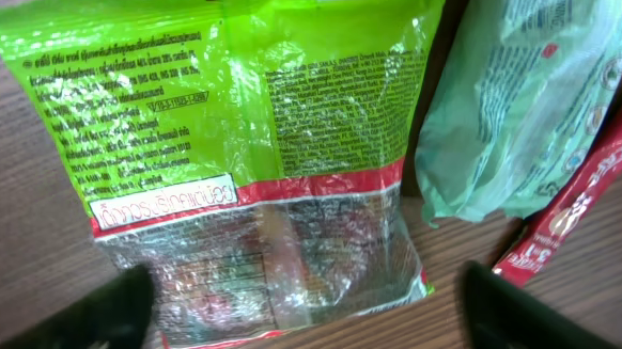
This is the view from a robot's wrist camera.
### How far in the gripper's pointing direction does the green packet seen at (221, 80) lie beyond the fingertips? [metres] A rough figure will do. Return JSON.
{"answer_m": 0.04}

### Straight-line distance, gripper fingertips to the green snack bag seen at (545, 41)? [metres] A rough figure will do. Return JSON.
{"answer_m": 0.12}

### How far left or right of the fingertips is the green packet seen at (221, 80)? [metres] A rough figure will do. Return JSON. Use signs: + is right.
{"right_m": -0.03}

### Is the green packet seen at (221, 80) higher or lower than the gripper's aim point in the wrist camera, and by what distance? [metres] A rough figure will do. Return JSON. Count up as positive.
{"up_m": 0.05}

